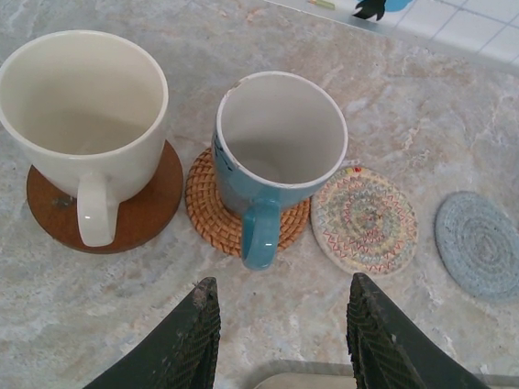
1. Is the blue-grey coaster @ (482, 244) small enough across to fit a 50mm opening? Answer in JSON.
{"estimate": false}
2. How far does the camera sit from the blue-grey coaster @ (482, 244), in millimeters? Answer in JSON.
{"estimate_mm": 352}
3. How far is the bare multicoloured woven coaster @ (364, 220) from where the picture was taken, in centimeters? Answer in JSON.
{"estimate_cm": 32.5}
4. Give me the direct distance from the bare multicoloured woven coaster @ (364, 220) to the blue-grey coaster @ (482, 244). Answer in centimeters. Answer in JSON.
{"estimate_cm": 13.0}
